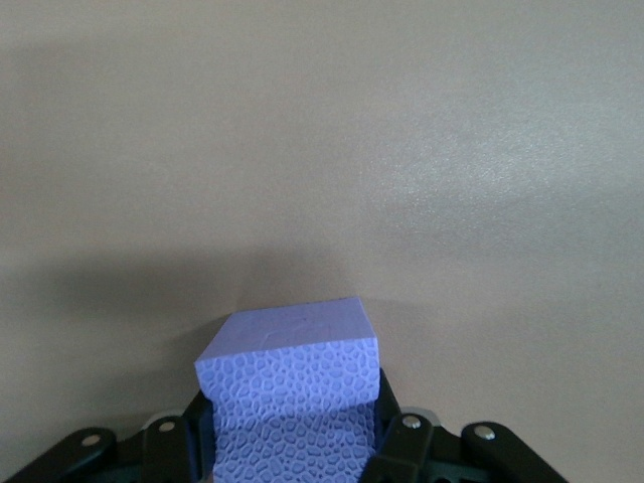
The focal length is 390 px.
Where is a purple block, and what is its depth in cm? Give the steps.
Position in the image: (289, 374)
Opposite edges: (215, 406), (378, 386)
Size in the image = √((378 - 215)² + (406 - 386)²) = 164 px
Physical size ≈ 5.3 cm
Depth = focal length · physical size / size in the image = 390 · 5.3 / 164 = 12.6 cm
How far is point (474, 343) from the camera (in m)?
0.185
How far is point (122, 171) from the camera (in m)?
0.181
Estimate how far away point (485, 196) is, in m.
0.182
